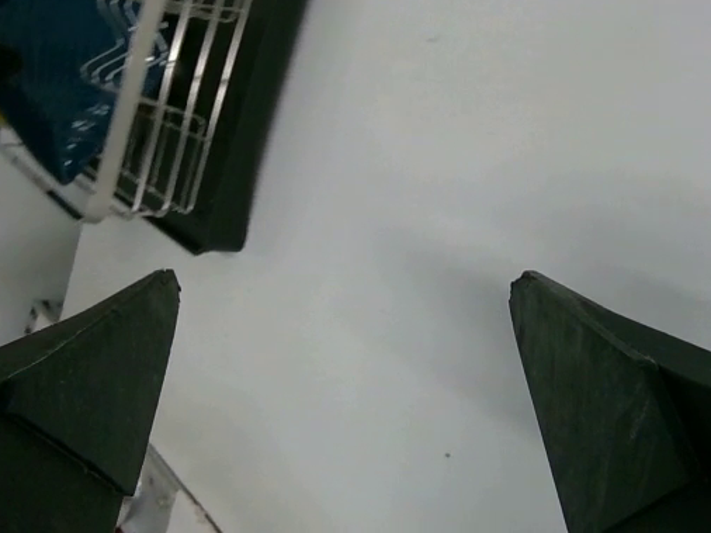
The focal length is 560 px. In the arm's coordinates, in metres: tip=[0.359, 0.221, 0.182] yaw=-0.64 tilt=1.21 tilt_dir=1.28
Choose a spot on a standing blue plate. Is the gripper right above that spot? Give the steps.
Standing blue plate: pixel (51, 41)
Going straight down, the gripper lands at: (594, 301)
Offset right in the image ≈ -0.360 m
Offset up in the image ≈ 0.219 m
Image right, in the arm's axes = (cos(yaw), sin(yaw)) = (cos(-0.64), sin(-0.64)) = (0.802, -0.597)
Image up, in the arm's axes = (-sin(yaw), cos(yaw)) = (0.597, 0.802)
Move = offset right · image right + offset up · image up = -0.360 · (0.802, -0.597) + 0.219 · (0.597, 0.802) = (-0.158, 0.391) m
Goal = tip + move = (0.359, 0.221) + (-0.158, 0.391) = (0.201, 0.612) m
Distance to move = √((-0.158)² + 0.391²) = 0.422 m
Lined up (within 0.02 m)? 0.422 ≥ 0.02, so no
